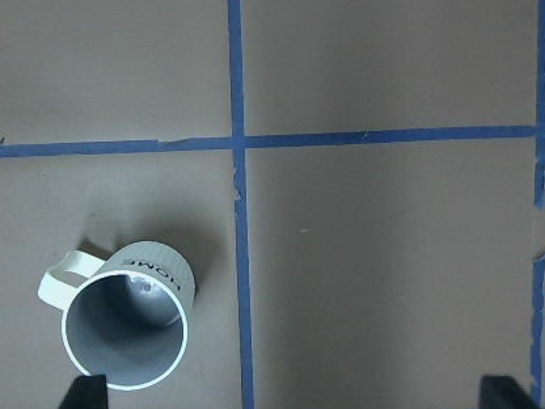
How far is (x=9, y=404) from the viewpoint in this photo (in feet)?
1.59

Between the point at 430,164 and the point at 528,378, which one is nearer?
the point at 430,164

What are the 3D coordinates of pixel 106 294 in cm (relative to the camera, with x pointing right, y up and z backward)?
(-12.3, -6.7, -44.9)

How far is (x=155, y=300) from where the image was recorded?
46.6 cm

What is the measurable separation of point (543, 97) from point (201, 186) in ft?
0.84

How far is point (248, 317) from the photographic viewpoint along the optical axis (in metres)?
0.48

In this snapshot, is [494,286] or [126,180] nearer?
[126,180]

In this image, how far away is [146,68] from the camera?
1.396 ft

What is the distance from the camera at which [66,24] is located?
41.5 centimetres

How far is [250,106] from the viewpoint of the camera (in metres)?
0.44

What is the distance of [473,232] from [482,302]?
0.06 m

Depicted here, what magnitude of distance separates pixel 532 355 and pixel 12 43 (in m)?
0.46

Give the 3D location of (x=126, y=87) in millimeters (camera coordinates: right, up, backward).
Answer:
(-105, 84, -428)

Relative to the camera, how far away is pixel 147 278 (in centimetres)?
39.6

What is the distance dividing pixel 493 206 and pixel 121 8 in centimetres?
30.9

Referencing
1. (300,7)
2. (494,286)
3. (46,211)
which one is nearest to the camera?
(300,7)

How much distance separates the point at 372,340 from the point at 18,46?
345 millimetres

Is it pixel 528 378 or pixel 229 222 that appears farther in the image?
pixel 528 378

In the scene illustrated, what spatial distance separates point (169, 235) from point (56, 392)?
6.29 inches

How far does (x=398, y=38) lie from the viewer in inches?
16.91

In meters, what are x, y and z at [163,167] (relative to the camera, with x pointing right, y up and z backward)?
(-0.081, 0.028, -0.444)

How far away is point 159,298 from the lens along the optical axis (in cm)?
46.5

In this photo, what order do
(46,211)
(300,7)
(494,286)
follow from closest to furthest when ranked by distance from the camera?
(300,7) → (46,211) → (494,286)
